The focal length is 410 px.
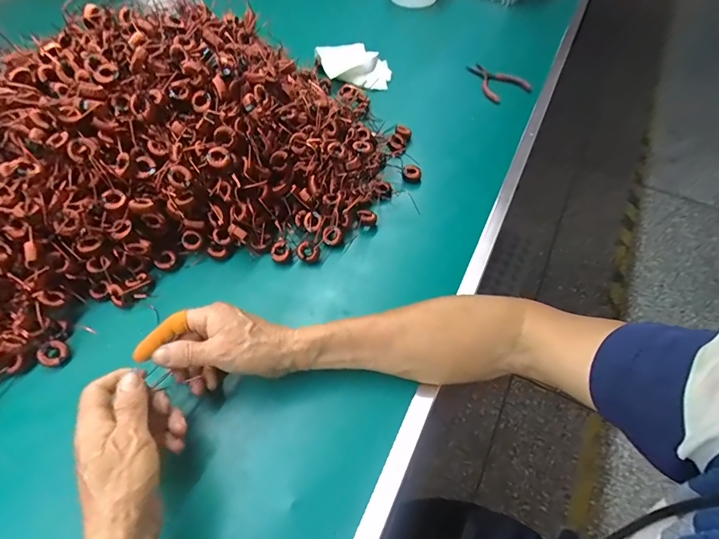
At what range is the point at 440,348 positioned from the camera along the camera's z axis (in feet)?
1.279

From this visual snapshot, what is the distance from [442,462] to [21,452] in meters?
0.864

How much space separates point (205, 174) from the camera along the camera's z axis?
46.3 centimetres

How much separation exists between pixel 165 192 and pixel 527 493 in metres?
1.020

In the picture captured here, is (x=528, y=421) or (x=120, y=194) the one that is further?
(x=528, y=421)

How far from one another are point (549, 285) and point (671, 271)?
16.08 inches

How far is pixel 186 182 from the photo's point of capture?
1.468 feet

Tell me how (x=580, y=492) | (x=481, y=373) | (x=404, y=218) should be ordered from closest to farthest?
(x=481, y=373) → (x=404, y=218) → (x=580, y=492)

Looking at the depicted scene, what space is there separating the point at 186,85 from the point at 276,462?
424 mm

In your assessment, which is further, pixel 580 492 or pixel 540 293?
pixel 540 293

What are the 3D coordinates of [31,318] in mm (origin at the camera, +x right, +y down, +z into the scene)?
(-337, 50, 422)

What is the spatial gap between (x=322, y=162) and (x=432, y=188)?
0.415 meters

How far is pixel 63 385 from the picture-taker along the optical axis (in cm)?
42.1

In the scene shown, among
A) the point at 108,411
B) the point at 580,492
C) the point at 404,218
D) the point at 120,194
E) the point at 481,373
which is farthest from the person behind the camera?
the point at 580,492

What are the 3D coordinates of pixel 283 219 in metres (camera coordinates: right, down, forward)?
(-0.099, -0.065, 0.531)

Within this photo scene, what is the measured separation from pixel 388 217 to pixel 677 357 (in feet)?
1.121

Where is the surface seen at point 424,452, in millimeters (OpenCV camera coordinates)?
(160, 450, 1013)

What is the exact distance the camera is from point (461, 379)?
0.395 metres

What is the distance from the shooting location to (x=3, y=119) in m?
0.422

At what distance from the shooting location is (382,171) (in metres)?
0.578

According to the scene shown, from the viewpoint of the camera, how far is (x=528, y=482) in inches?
39.21

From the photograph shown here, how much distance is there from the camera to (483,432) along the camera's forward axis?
105.9cm

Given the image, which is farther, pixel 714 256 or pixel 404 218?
pixel 714 256
